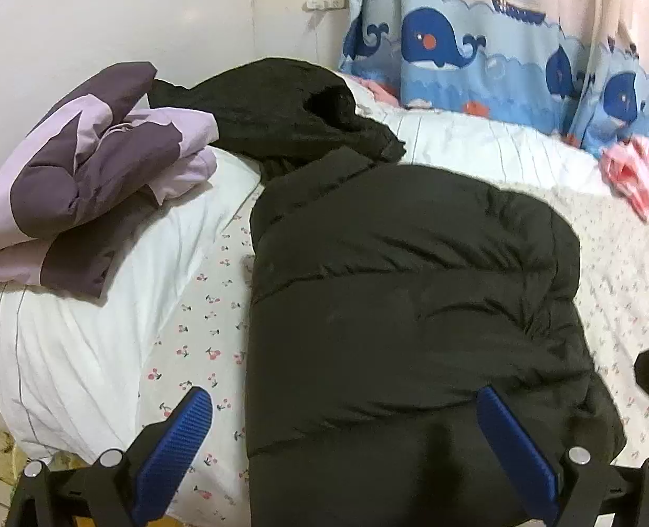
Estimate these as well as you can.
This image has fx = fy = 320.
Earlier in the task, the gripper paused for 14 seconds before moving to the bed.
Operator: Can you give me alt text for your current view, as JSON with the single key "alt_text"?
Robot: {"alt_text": "A robot gripper with blue finger pads in front of a bed holding a black padded item, purple bedding and a whale-patterned curtain behind."}
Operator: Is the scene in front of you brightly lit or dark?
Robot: Brightly lit
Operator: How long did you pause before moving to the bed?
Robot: 14 seconds
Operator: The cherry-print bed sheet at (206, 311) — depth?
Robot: 35.2 centimetres
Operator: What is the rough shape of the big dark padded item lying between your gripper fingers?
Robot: Roughly rectangular
